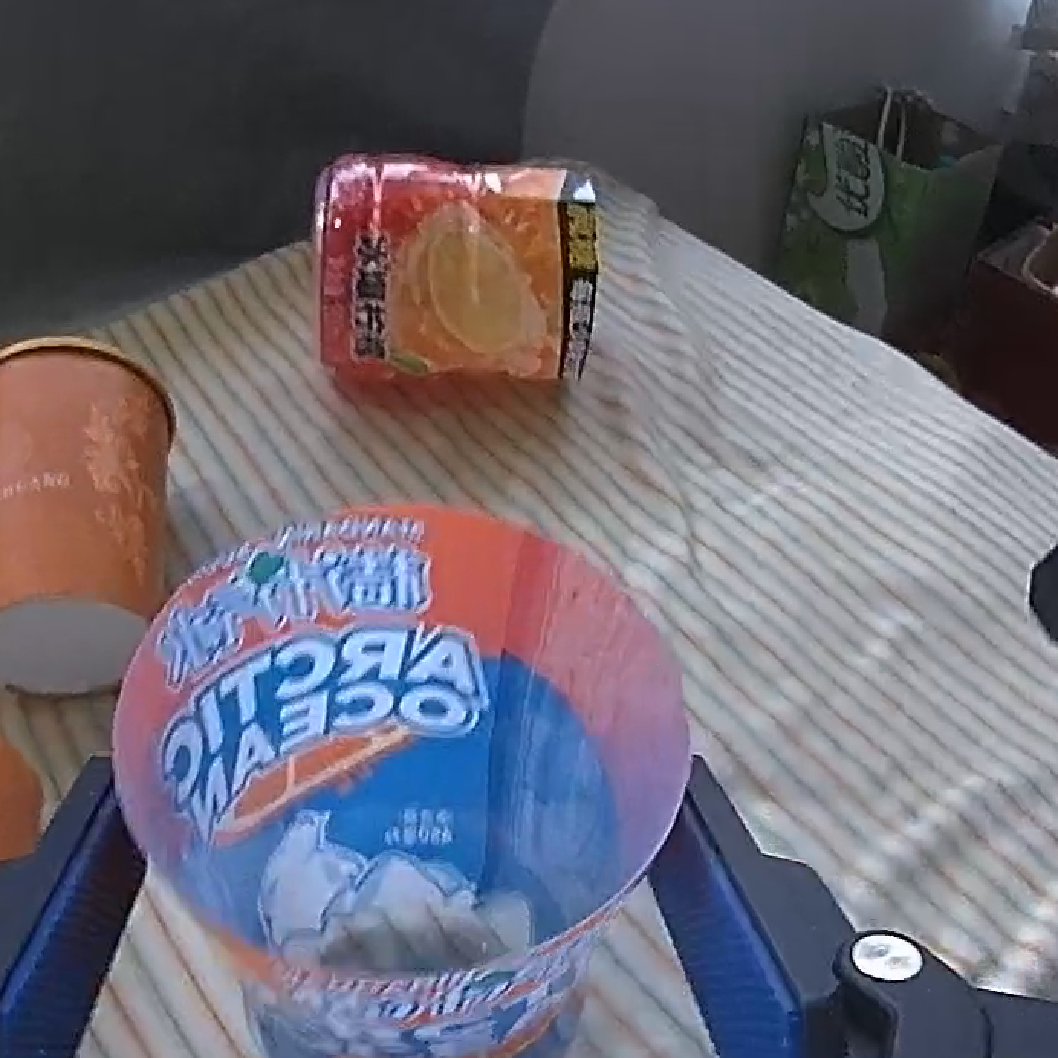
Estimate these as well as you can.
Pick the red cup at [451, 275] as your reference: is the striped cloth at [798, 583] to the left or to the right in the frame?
Right

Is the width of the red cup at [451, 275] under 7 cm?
Nope

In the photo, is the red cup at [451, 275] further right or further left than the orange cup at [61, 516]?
Right

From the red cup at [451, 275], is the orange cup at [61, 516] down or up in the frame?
Down

